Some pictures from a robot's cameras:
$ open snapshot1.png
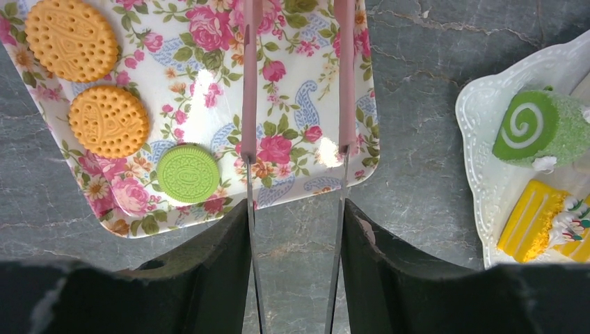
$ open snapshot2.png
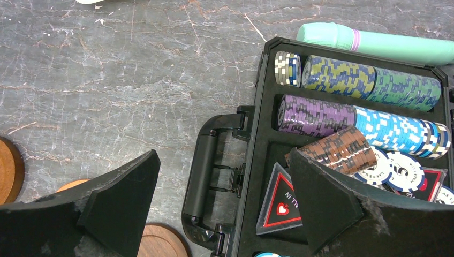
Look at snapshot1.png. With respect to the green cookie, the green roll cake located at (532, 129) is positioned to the right in the frame.
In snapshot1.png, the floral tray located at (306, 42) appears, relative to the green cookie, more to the right.
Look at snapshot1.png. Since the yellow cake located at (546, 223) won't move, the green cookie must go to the right in the image to meet it.
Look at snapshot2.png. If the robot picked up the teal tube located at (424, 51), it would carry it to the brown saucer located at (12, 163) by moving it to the left in the frame.
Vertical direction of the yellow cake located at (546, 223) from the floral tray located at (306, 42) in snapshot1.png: down
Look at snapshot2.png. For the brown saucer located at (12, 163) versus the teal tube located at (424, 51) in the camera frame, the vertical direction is down.
